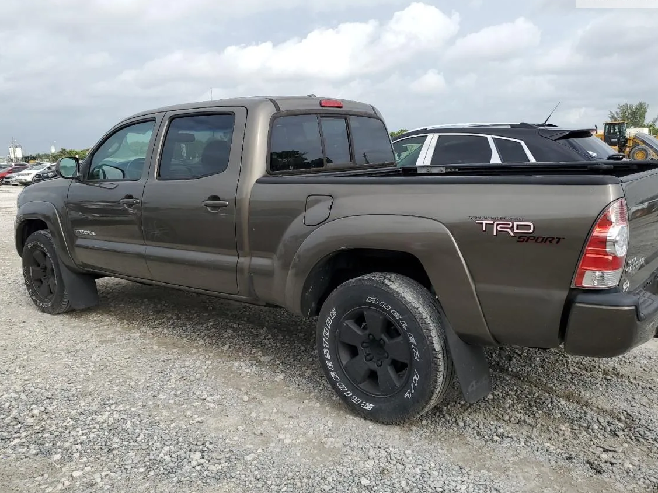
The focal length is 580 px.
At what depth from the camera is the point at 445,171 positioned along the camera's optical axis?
4.50m

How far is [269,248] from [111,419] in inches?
53.2

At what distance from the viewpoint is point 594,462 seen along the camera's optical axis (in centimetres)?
279

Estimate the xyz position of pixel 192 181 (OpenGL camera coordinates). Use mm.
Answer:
(-925, 441, -3982)

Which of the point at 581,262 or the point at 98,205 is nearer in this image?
the point at 581,262

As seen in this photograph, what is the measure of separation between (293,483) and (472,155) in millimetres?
4984

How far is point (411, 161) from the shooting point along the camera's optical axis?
715 centimetres

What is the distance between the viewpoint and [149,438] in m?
3.15

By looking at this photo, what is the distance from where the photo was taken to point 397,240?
2945 mm

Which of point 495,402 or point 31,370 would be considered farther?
point 31,370

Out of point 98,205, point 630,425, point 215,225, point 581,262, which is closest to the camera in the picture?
point 581,262

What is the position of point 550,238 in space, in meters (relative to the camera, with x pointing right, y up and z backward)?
(0.96, 0.04, -2.50)

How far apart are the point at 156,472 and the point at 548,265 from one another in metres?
2.09

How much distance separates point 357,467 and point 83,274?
3.65m

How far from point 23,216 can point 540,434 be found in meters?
4.91

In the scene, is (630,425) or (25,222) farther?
(25,222)

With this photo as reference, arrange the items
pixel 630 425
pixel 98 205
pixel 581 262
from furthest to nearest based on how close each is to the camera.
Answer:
pixel 98 205 > pixel 630 425 > pixel 581 262

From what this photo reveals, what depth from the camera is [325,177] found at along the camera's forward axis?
3.59m

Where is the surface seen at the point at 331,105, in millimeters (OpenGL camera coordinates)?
(22, 1036, -4303)

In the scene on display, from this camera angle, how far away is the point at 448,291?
285 centimetres

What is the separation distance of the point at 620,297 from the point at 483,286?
586 mm

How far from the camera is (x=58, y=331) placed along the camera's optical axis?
5.03 m

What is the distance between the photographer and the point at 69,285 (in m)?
5.32
